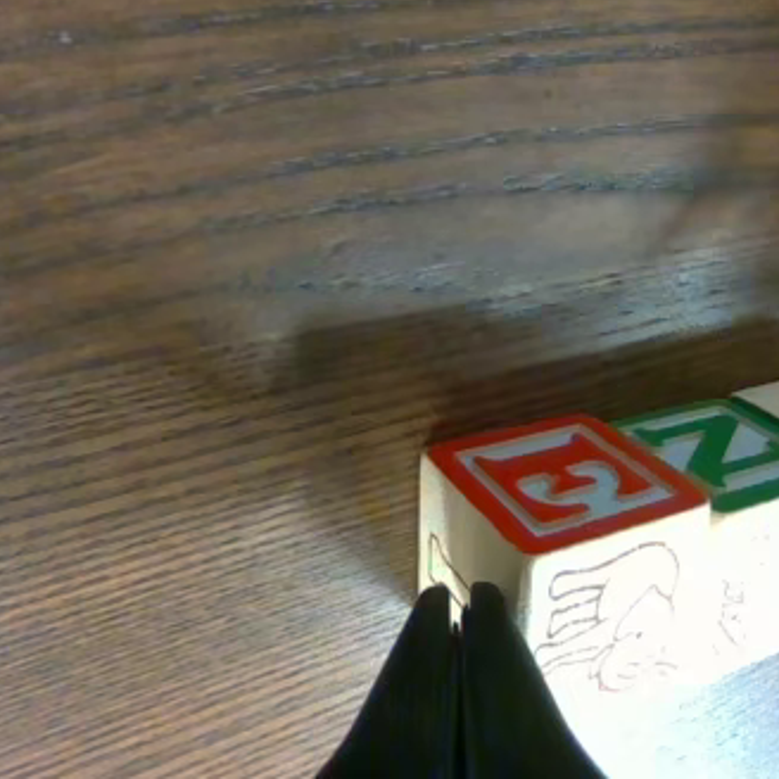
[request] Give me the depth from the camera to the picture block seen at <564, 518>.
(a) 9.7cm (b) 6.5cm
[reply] (a)
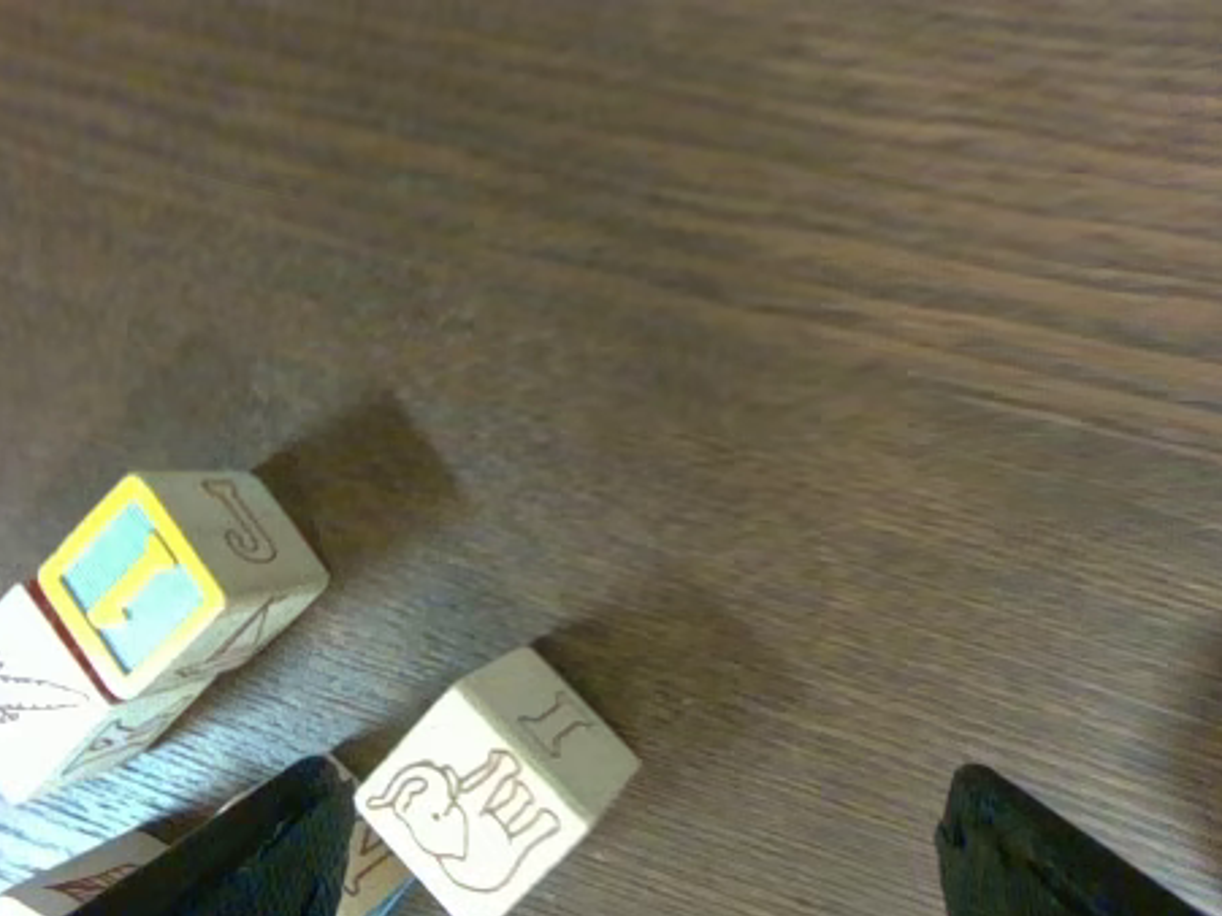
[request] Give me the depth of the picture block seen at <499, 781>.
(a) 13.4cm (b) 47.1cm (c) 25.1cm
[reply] (a)
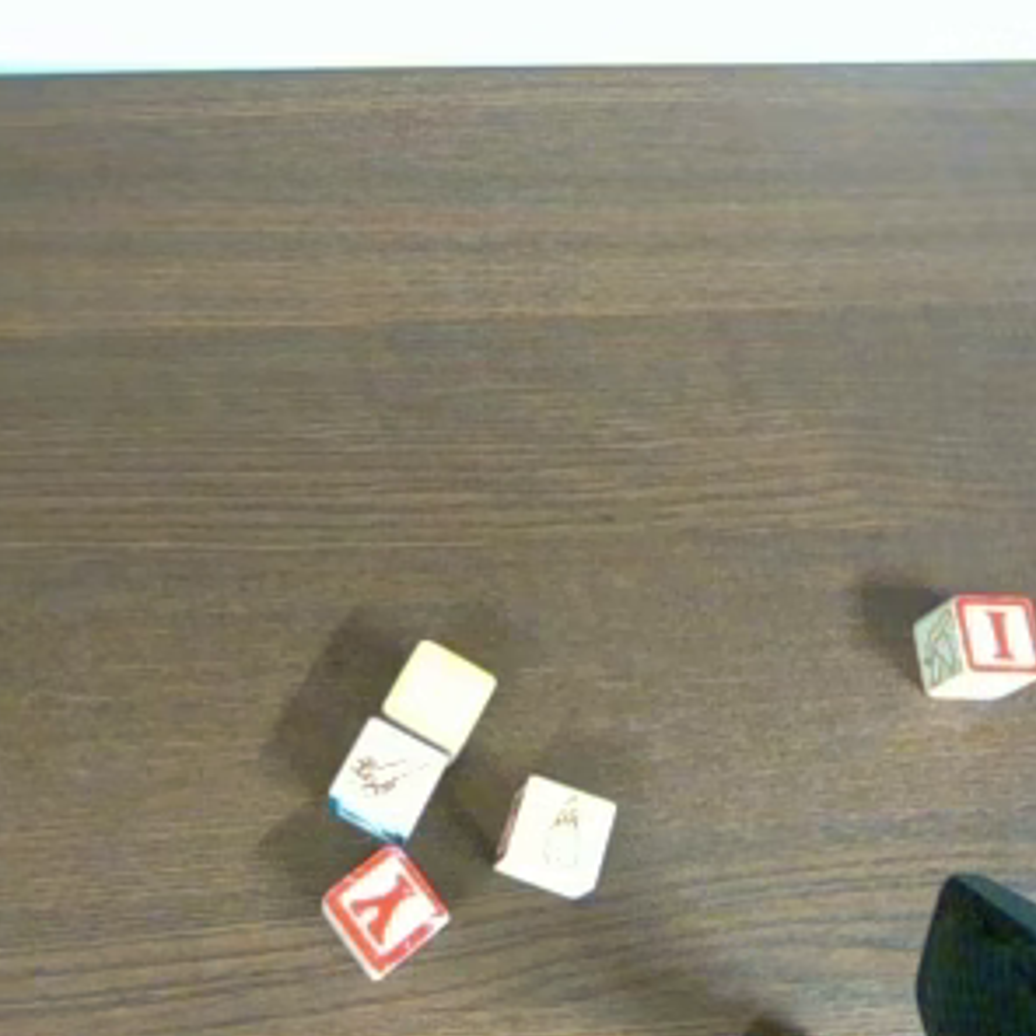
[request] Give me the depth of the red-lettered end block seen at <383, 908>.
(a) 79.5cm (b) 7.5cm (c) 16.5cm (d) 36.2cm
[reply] (d)
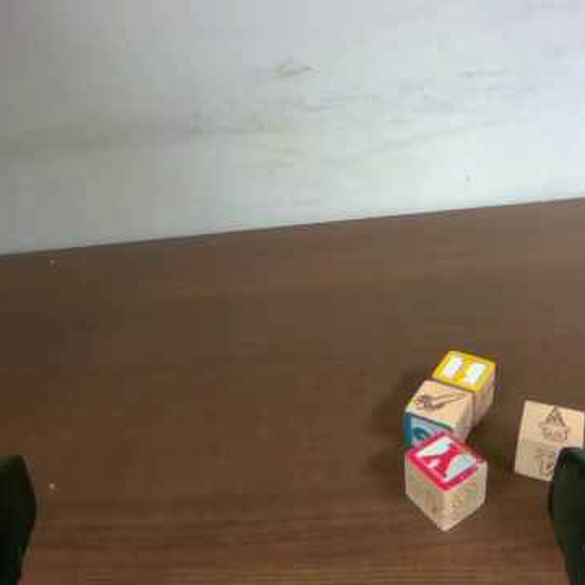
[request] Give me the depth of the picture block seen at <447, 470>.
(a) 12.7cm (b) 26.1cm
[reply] (b)
